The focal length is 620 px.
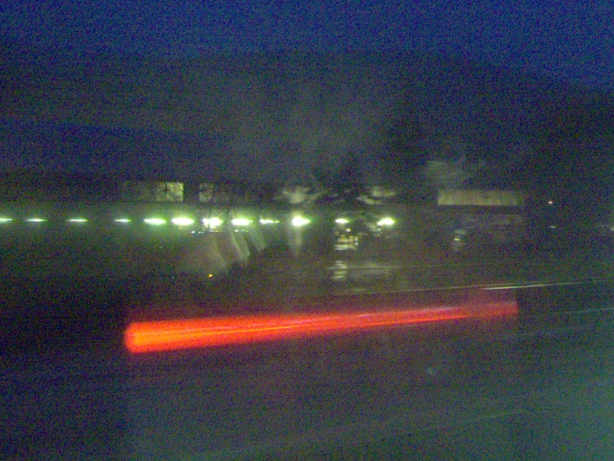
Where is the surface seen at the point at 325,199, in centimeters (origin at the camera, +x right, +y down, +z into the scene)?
(7, -11, 232)

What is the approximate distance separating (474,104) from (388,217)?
591mm

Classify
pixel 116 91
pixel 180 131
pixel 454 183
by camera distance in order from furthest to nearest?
pixel 454 183, pixel 180 131, pixel 116 91

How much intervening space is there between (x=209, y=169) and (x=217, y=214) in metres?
0.16

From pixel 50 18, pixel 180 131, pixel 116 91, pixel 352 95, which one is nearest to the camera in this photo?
pixel 50 18

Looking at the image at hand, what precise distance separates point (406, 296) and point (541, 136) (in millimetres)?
58943

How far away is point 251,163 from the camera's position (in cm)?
223

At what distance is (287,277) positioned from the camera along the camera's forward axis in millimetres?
2699

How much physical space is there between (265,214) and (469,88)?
3.25 ft

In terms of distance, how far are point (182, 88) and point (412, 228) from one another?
939mm

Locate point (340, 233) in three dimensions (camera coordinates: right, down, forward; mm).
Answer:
(125, 12, 2253)

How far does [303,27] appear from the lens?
2.13m

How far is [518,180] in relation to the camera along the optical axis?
2.50 metres

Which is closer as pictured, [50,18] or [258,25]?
[50,18]

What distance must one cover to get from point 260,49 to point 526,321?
143 cm

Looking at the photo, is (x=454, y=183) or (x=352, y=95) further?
(x=454, y=183)

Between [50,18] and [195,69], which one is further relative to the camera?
[195,69]

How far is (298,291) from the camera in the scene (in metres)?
2.80

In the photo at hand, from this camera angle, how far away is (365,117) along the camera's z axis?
238cm

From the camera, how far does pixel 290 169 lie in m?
2.29

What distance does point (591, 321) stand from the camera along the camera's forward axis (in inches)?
319

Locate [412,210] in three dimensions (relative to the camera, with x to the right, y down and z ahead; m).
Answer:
(0.41, -0.08, 2.38)

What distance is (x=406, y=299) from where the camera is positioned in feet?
7.88
